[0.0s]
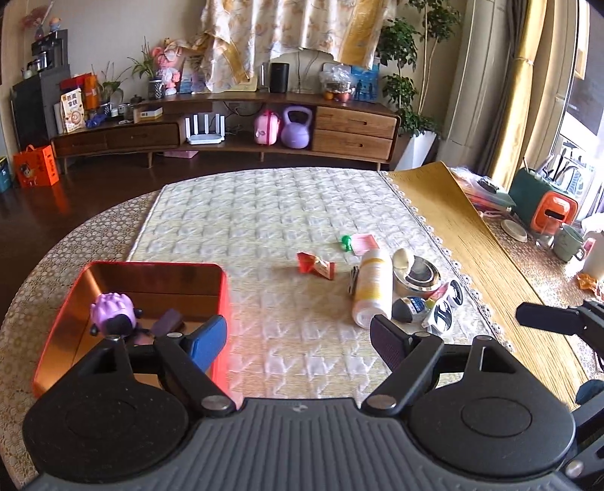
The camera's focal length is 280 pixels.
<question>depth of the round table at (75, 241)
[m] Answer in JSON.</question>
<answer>{"result_m": 0.393}</answer>
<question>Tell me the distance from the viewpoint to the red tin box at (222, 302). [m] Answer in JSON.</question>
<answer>{"result_m": 0.262}</answer>
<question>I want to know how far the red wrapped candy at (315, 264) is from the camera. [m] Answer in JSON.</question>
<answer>{"result_m": 0.376}</answer>
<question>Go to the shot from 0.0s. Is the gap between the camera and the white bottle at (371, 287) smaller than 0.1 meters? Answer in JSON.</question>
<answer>{"result": false}</answer>
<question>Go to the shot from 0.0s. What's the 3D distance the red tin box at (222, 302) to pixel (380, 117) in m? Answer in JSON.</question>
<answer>{"result_m": 1.628}</answer>
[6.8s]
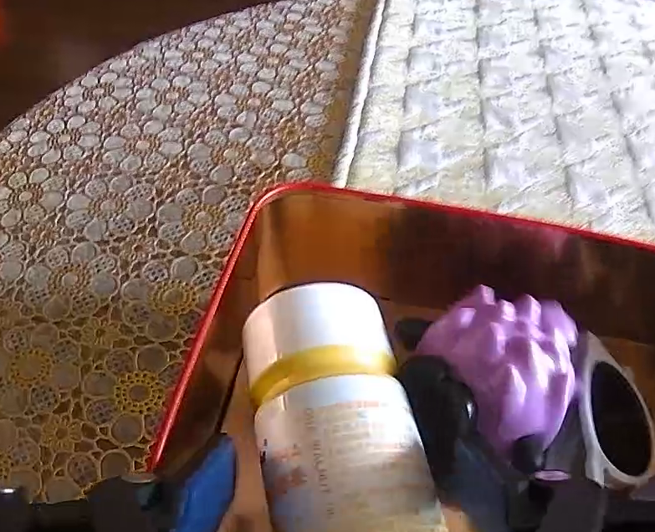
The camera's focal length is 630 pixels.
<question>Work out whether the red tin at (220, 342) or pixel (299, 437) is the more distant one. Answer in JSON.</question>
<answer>{"result": "red tin at (220, 342)"}</answer>
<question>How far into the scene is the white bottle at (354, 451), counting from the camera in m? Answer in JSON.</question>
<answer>{"result_m": 0.127}</answer>
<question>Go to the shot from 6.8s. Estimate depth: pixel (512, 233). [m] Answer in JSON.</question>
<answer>{"result_m": 0.193}</answer>
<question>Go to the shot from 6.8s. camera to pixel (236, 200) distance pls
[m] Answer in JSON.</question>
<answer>{"result_m": 0.287}</answer>
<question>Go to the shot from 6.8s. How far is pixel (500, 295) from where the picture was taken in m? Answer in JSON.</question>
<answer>{"result_m": 0.212}</answer>
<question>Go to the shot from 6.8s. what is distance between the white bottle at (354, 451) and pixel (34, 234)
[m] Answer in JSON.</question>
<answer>{"result_m": 0.210}</answer>
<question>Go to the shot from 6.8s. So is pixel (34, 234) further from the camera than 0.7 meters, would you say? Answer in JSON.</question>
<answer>{"result": false}</answer>
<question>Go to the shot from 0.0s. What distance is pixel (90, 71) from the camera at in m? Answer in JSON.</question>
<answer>{"result_m": 1.409}</answer>
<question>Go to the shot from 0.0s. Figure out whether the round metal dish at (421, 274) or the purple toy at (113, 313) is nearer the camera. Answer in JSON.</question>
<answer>{"result": "purple toy"}</answer>
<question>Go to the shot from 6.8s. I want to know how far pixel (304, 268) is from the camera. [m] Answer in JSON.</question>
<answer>{"result_m": 0.215}</answer>
